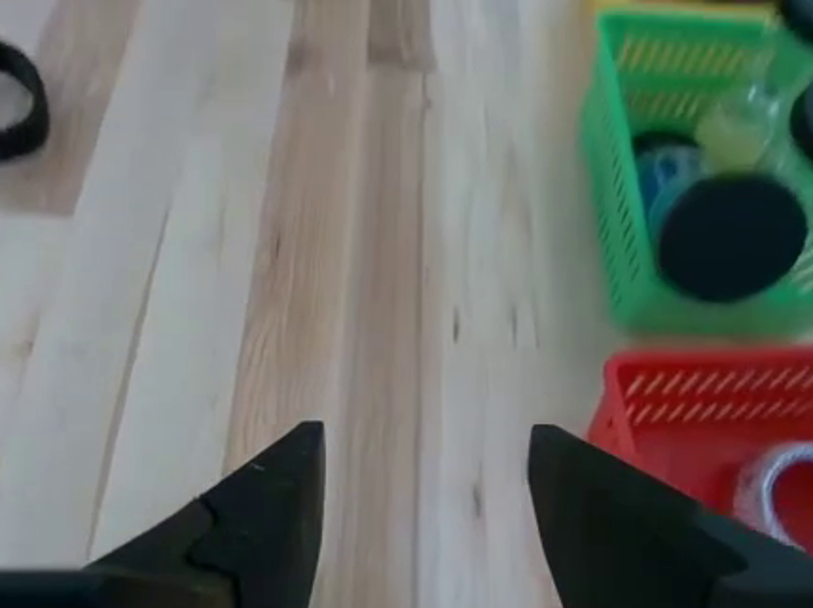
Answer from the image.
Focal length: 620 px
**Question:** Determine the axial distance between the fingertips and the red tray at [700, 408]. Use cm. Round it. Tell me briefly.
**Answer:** Looks like 13 cm.

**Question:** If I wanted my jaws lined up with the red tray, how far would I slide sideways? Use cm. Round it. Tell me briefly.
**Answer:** For the red tray: 12 cm right.

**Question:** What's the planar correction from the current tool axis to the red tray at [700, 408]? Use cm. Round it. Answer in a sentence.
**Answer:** The gripper should go 12 cm right and 5 cm down.

